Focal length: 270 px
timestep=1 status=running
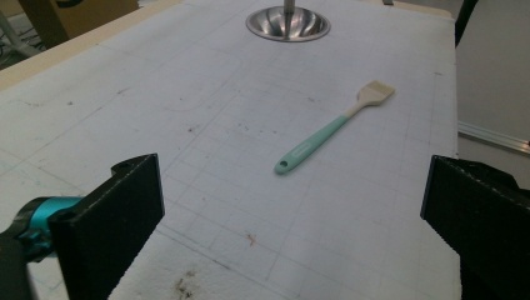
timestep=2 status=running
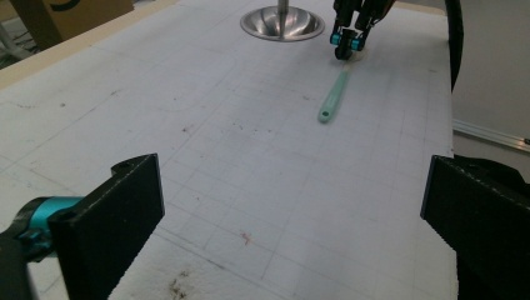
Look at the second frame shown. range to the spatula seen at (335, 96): 32.7 cm
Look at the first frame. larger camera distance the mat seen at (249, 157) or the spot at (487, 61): the spot at (487, 61)
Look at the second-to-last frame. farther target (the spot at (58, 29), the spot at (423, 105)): the spot at (58, 29)
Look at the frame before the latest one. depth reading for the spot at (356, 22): 49.7 cm
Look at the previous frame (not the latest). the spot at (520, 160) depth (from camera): 108.2 cm
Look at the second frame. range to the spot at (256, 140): 27.6 cm
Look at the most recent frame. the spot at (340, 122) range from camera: 29.9 cm
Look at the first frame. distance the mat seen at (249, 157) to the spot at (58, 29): 156.6 cm
